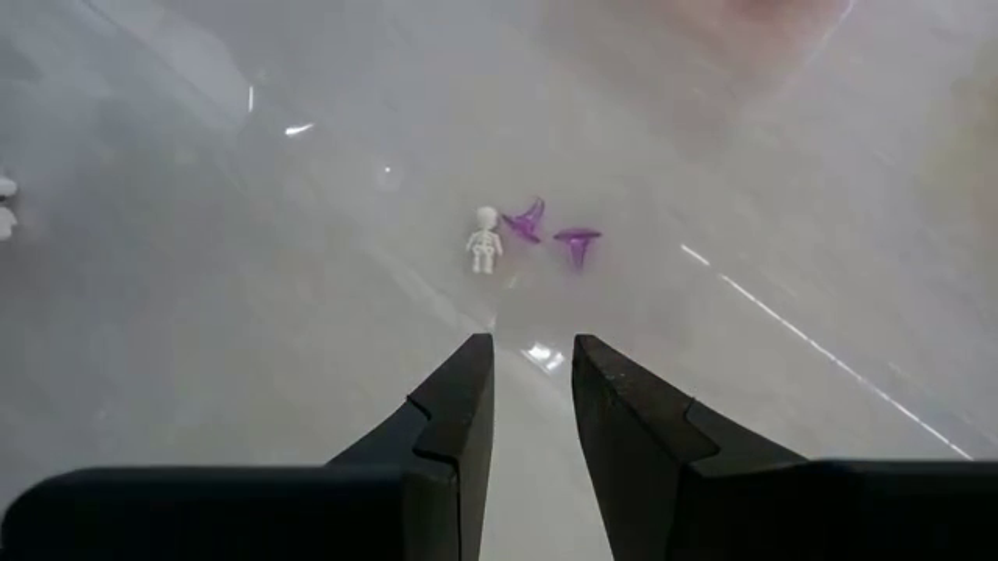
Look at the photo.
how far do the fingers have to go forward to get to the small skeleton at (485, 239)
165mm
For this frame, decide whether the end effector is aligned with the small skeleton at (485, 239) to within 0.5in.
no
